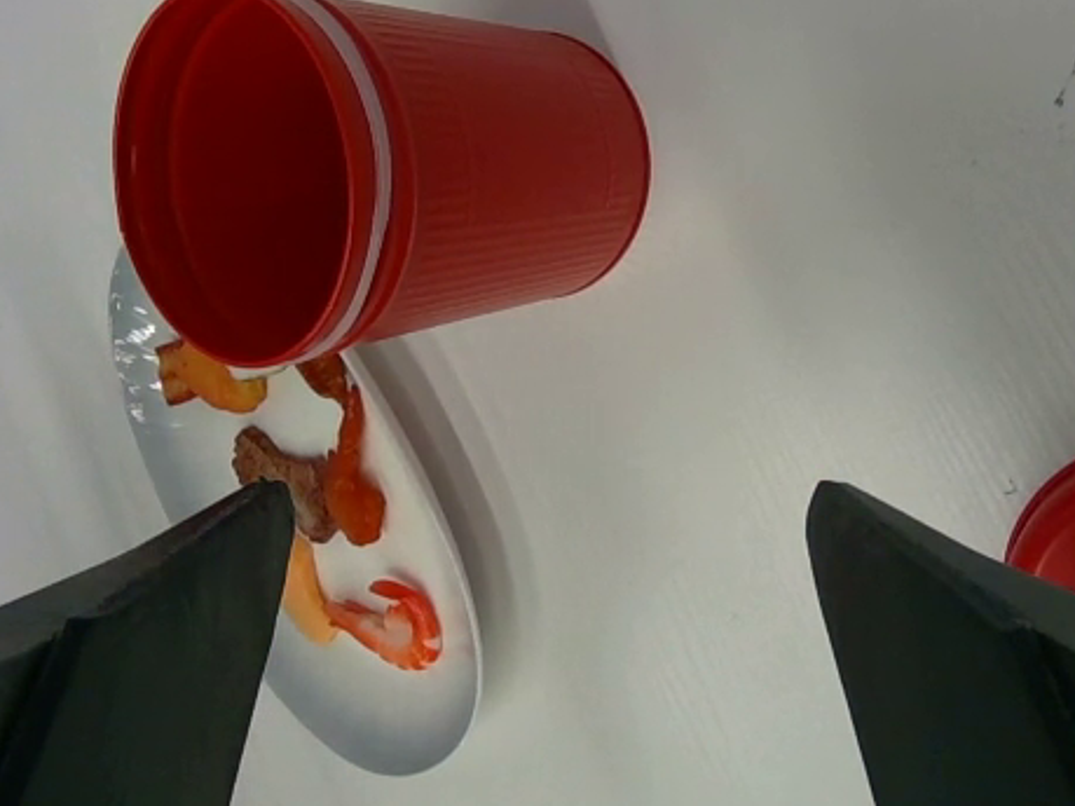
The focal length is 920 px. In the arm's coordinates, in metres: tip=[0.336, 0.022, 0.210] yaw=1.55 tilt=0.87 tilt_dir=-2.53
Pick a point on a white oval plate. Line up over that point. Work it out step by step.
White oval plate: at (389, 720)
Where the gripper would land: (888, 338)
Gap right in the image ~ -0.231 m
Gap up in the image ~ -0.216 m
Image right, in the arm's axes = (cos(yaw), sin(yaw)) = (cos(1.55), sin(1.55)) = (0.021, 1.000)
Image up, in the arm's axes = (-sin(yaw), cos(yaw)) = (-1.000, 0.021)
Move = gap right * image right + gap up * image up = -0.231 * (0.021, 1.000) + (-0.216) * (-1.000, 0.021) = (0.211, -0.236) m
Target = tip + move = (0.336, 0.022) + (0.211, -0.236) = (0.547, -0.214) m
Length of the move = sqrt(0.211**2 + (-0.236)**2) = 0.317 m
Lined up before the move (within 0.02 m)? 0.317 >= 0.02, so no
